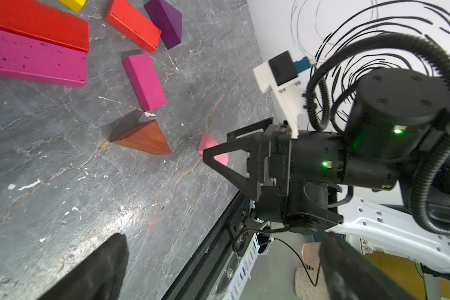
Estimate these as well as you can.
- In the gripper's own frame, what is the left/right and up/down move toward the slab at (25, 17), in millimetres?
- To center the slab at (25, 17) on the tool axis, the gripper moves 153 millimetres left and 86 millimetres up.
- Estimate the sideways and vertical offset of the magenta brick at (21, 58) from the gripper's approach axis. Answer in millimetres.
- It's 151 millimetres left and 60 millimetres up in the gripper's frame.
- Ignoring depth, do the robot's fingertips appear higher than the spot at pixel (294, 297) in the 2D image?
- Yes.
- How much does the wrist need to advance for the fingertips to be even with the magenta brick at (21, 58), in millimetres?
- 97 millimetres along the approach axis.
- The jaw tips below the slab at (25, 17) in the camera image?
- Yes.
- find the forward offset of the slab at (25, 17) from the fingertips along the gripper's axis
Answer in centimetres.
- 11.6 centimetres from the fingertips.
